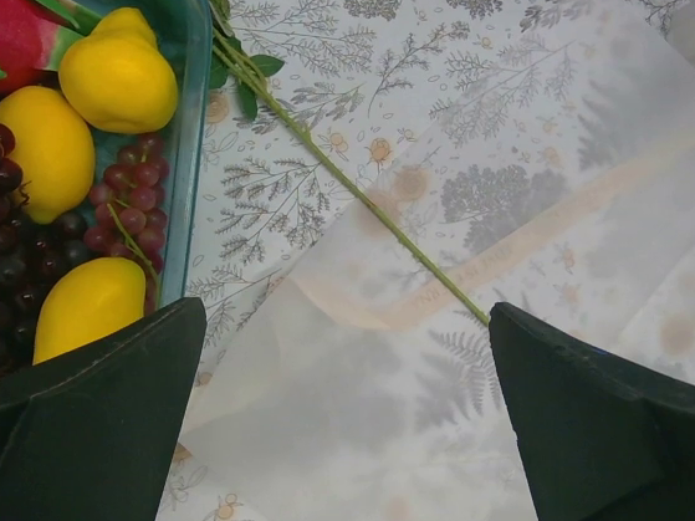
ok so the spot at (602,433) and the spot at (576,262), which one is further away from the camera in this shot The spot at (576,262).
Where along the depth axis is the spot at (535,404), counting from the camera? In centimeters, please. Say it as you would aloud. Eleven centimetres.
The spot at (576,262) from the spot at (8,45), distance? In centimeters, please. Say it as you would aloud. Forty-seven centimetres.
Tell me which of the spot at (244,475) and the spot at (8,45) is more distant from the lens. The spot at (244,475).
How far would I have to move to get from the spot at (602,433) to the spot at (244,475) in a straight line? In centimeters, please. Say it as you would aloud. Thirty-six centimetres.
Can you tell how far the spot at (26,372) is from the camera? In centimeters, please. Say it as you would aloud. Nine centimetres.
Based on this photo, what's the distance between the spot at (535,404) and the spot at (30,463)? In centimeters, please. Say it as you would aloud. Ten centimetres.
